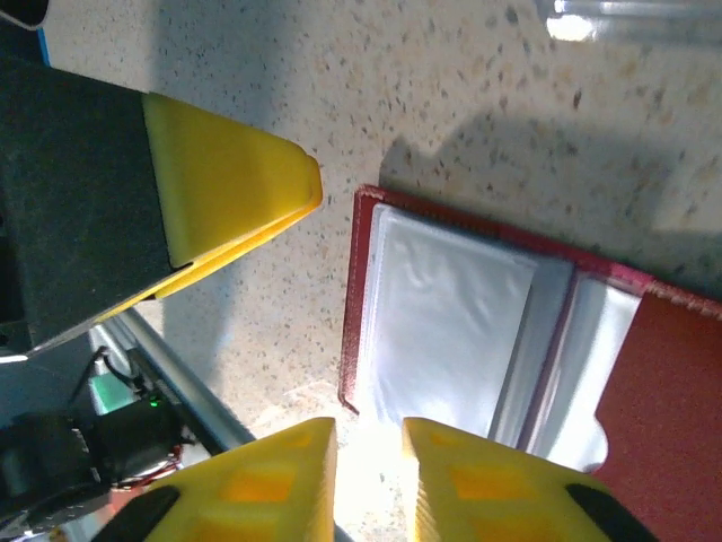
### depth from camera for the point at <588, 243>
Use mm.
Depth: 117mm.

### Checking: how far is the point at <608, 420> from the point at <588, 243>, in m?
approx 0.048m

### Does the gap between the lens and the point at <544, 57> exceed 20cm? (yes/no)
no

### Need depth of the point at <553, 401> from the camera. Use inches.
About 5.0in from the camera.

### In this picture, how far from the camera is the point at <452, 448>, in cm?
Somewhere near 7.4cm.

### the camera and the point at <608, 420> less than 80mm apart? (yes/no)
no

